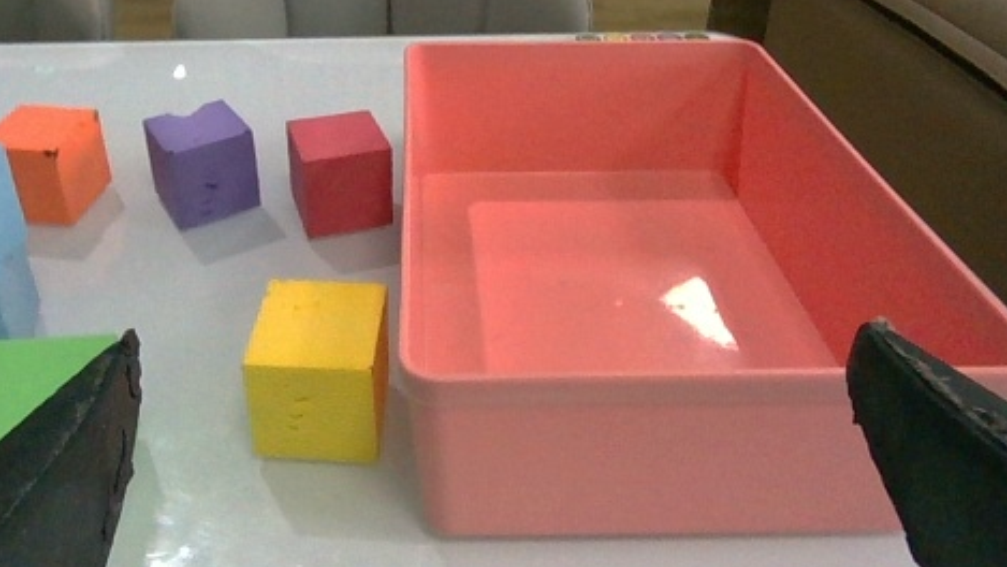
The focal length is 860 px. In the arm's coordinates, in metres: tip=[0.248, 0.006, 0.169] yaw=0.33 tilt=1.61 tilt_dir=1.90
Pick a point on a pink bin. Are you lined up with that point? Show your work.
Pink bin: at (647, 460)
Spot straight below the gripper: below the picture
Gap right in the picture ≈ 0.090 m
Gap up in the picture ≈ 0.169 m
Picture right, in the arm's axes = (cos(yaw), sin(yaw)) = (cos(0.33), sin(0.33)) = (0.946, 0.324)
Picture up, in the arm's axes = (-sin(yaw), cos(yaw)) = (-0.324, 0.946)
Move = gap right × picture right + gap up × picture up = 0.090 × (0.946, 0.324) + 0.169 × (-0.324, 0.946) = (0.030, 0.189) m
Target = tip + move = (0.248, 0.006) + (0.030, 0.189) = (0.278, 0.195) m
Length of the move = √(0.030² + 0.189²) = 0.191 m
Lined up (within 0.02 m)? 0.191 ≥ 0.02, so no
